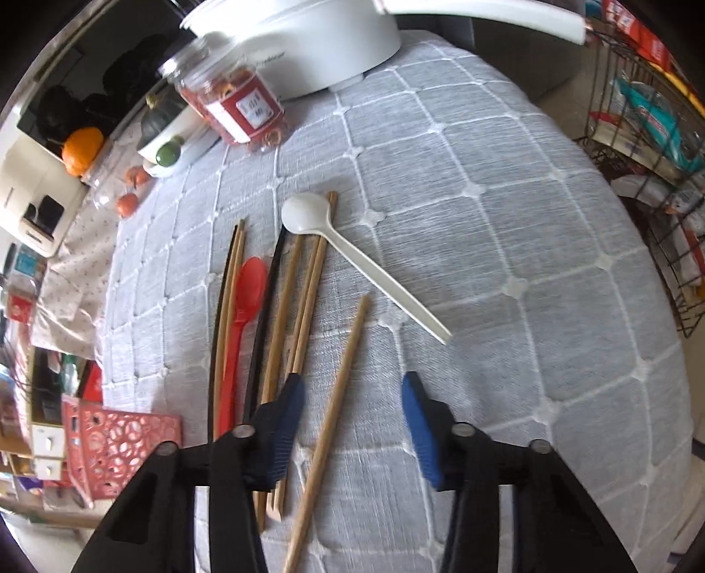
How far from the camera would you say the single tan chopstick near (339, 392) is in meters? Return JSON.

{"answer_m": 0.146}

how far away is the point at (343, 113) from the camera in this shot
(Unit: meters) Return JSON.

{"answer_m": 0.210}

Where along the depth axis is the point at (387, 288), counting from the camera in meters? Return JSON.

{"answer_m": 0.155}

How far is the point at (557, 291) from me, looking through this camera in meters? Return JSON.

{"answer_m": 0.121}

camera to the point at (263, 161) distance pls
(Unit: meters) Return JSON.

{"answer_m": 0.227}

